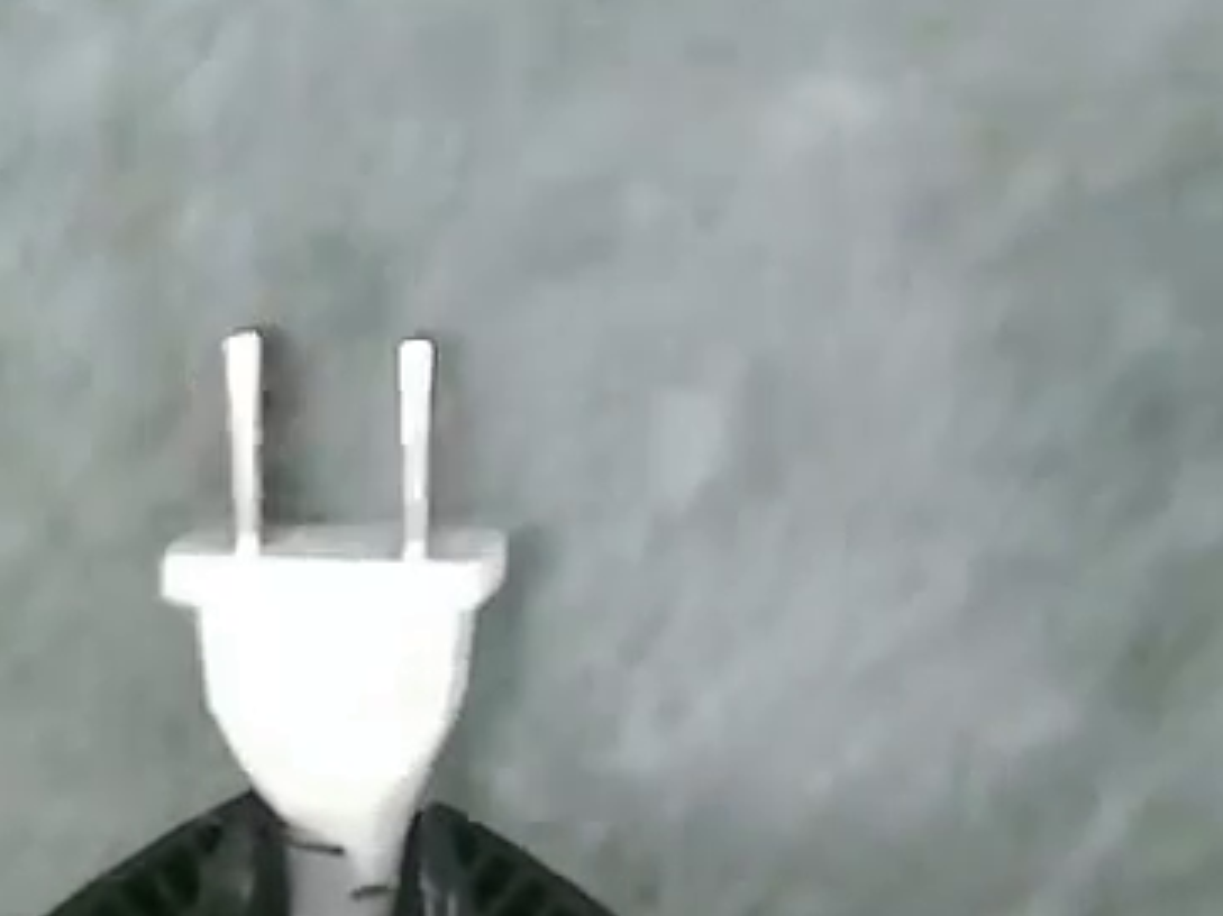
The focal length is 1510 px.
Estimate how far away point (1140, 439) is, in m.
0.123
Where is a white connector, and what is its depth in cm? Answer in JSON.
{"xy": [335, 631], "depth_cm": 11.1}
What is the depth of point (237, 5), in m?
0.107
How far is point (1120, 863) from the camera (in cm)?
14.1
